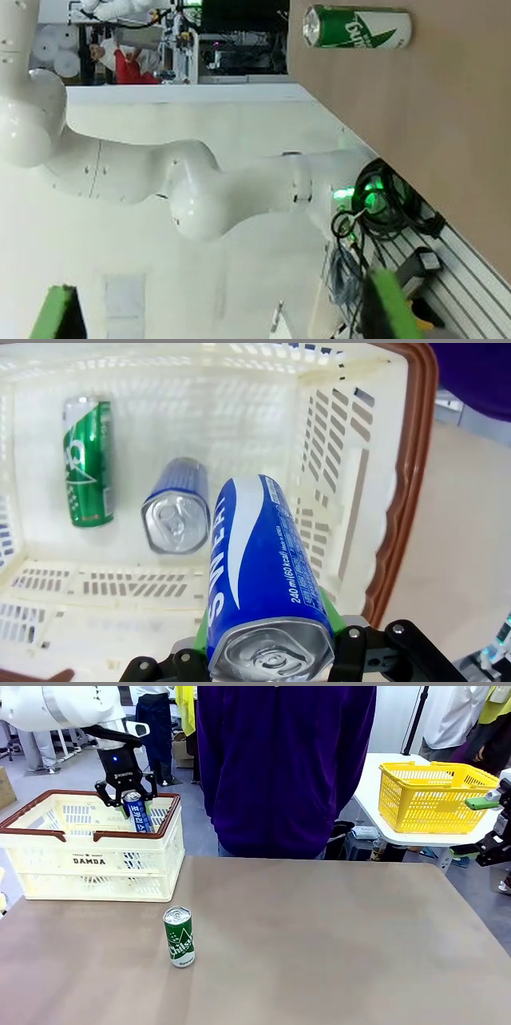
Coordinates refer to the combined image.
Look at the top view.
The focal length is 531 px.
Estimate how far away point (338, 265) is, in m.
1.061
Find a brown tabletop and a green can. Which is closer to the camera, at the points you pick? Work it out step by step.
Brown tabletop: at (502, 50), depth ≈ 43.2 cm
Green can: at (357, 29), depth ≈ 58.1 cm
Depths: 43.2 < 58.1
Closer: brown tabletop
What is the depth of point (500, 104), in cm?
44.1
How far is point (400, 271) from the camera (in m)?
0.756
